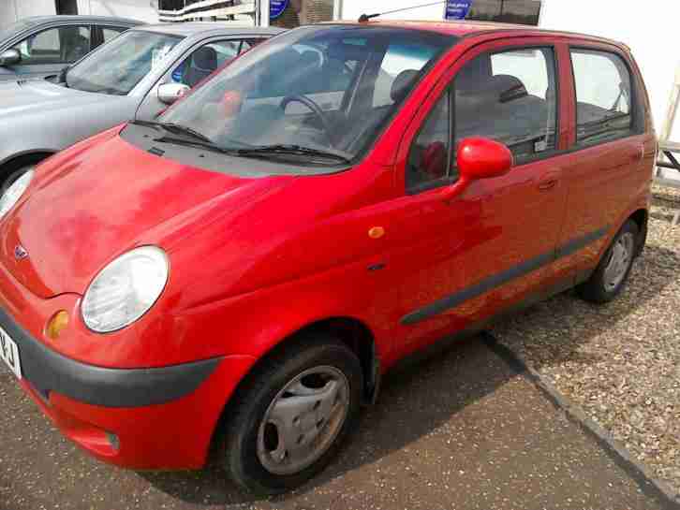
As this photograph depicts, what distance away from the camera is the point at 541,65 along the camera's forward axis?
300 centimetres

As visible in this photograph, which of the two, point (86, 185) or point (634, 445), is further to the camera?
point (634, 445)

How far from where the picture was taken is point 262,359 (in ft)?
6.43

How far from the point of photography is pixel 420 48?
253 cm

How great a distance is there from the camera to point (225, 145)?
94.7 inches

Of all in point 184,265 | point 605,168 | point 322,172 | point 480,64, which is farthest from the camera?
point 605,168

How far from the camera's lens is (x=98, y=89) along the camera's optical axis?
469 centimetres

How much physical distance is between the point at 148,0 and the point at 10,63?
12148 mm

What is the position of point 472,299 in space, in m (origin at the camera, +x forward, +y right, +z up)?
(2.72, 0.62, -0.21)

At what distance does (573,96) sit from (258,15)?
28.1 feet

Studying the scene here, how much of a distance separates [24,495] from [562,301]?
3386 millimetres

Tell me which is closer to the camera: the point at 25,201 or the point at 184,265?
the point at 184,265

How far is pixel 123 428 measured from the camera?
5.85ft

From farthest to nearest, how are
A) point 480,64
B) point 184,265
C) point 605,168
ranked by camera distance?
point 605,168 > point 480,64 > point 184,265

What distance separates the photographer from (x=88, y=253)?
192 centimetres

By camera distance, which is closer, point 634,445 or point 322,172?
point 322,172

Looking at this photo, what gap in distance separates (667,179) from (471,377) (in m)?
4.61

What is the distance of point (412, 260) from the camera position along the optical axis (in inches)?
90.7

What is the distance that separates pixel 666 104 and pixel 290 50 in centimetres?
547

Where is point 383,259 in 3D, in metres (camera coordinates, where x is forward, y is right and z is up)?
(2.19, 0.16, -0.02)

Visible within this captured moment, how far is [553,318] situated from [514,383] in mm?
922

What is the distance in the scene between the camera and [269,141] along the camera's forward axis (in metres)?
2.38

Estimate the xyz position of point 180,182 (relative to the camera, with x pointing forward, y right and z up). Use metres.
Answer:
(2.14, -0.59, 0.27)
